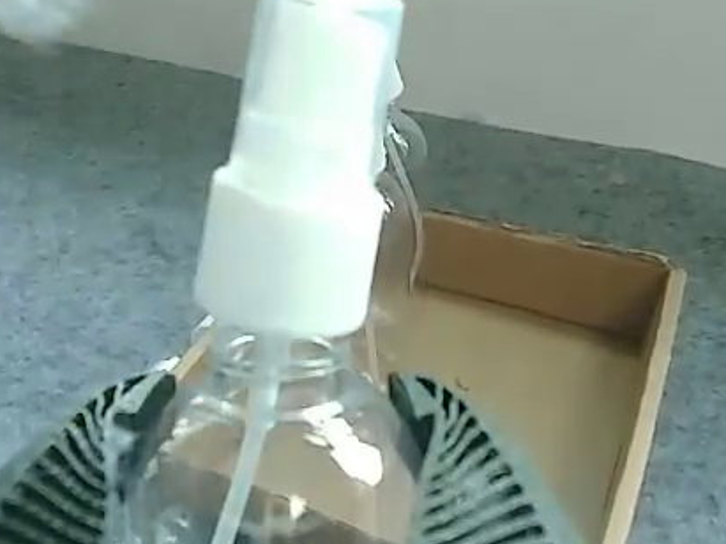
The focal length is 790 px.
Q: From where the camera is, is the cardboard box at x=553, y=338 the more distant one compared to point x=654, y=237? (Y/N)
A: N.
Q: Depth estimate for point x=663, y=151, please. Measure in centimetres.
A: Approximately 45.9 centimetres.
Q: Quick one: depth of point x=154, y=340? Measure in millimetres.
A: Close to 352 millimetres.
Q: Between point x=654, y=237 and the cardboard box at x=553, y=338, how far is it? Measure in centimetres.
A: About 9.5 centimetres, straight-line.
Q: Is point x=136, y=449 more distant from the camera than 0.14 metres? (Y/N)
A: N.
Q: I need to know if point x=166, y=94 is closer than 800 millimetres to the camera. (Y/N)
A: Y.
